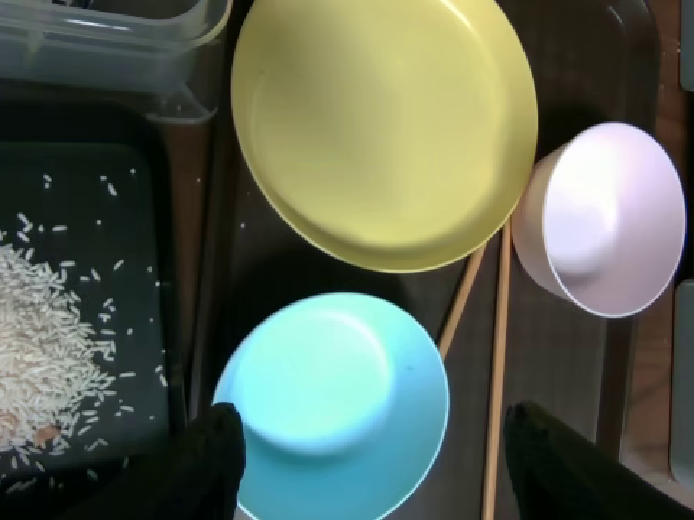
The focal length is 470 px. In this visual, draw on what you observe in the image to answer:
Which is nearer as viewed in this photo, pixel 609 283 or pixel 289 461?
pixel 289 461

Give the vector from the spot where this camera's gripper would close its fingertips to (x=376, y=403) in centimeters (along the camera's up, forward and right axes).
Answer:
(-5.2, 18.5, 1.4)

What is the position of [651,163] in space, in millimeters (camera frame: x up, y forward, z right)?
(63, 294, 198)

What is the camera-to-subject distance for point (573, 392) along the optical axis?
33.0cm

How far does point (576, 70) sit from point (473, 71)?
91 millimetres

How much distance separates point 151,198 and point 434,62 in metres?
0.182

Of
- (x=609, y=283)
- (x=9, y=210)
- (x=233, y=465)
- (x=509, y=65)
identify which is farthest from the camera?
(x=609, y=283)

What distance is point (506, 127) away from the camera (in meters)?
0.296

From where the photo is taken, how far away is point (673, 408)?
1.197 feet

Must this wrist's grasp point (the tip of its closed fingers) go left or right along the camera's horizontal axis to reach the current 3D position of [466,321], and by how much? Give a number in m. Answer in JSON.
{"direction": "right", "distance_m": 0.073}

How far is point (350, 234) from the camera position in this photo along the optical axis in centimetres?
27.1

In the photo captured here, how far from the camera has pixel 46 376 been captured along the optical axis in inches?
8.91

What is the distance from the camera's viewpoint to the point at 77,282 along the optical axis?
0.232 metres

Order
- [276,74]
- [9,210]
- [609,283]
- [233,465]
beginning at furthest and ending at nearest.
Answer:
[609,283] → [276,74] → [9,210] → [233,465]

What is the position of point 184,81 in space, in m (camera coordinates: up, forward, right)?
(0.089, 0.239, -0.081)

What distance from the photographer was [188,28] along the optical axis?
0.152m

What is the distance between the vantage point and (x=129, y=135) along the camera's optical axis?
0.766ft

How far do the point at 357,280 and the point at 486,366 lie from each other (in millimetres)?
108

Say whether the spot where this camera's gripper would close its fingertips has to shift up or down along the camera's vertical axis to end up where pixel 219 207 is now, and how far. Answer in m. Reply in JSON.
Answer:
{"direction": "up", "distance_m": 0.062}

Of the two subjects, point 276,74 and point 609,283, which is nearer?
point 276,74

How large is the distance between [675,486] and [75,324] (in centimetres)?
45.2

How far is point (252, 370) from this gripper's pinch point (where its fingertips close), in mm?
174

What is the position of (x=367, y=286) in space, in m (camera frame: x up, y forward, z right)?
(-0.016, 0.279, 0.013)

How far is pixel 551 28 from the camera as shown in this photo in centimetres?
31.5

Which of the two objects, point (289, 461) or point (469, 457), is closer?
point (289, 461)

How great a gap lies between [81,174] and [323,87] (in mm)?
131

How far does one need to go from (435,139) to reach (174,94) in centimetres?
15.0
